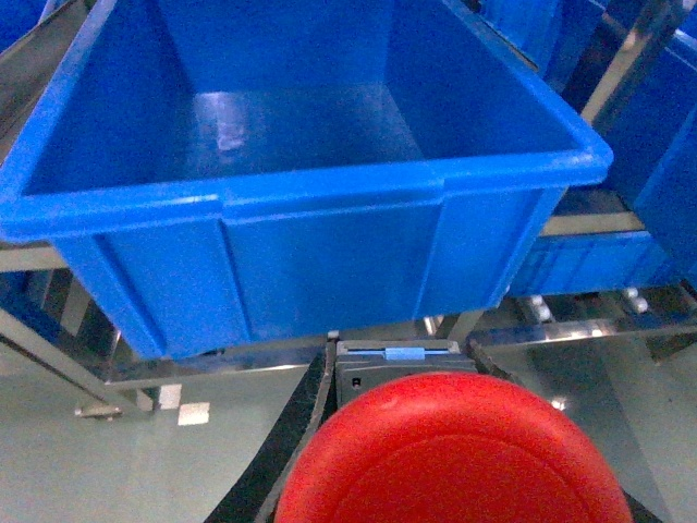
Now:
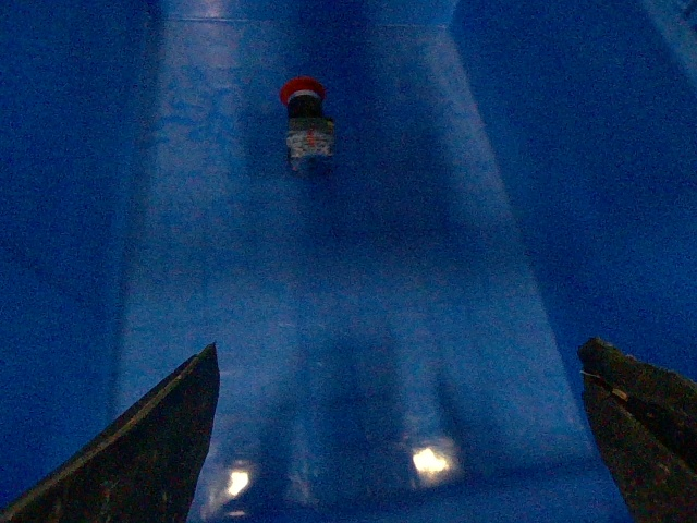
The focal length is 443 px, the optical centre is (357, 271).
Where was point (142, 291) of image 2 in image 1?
hidden
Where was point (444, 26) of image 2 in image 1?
[386, 84]
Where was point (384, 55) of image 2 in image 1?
[342, 99]
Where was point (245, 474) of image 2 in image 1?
hidden
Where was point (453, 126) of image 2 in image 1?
[389, 133]
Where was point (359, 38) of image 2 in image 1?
[324, 92]
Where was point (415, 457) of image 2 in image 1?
hidden
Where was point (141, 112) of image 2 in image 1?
[176, 138]
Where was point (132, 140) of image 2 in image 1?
[170, 150]
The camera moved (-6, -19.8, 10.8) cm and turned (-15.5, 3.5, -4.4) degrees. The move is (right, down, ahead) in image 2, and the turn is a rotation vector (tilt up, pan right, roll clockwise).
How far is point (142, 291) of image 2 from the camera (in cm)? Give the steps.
Match in image 1: hidden, so can't triangulate
Depth by eye ≈ 30.4 cm
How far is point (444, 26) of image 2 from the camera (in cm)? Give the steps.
Match in image 1: (386, 84)
Lens distortion: small
With the camera's turn undone = (386, 84) rotated by (15.5, -3.5, 4.4) degrees = (383, -76)
Parallax in y = -76 − 26 = -102 px
Pixels from centre = -76 − 271 = -347 px
Depth = (focal length × move down − pixels from centre × move ahead) ÷ parallax = (443 × (-19.8) − (-347) × 10.8) ÷ (-102) = (-8771.4 − (-3747.6)) ÷ (-102) = -5023.8 ÷ (-102) = 49.3 cm
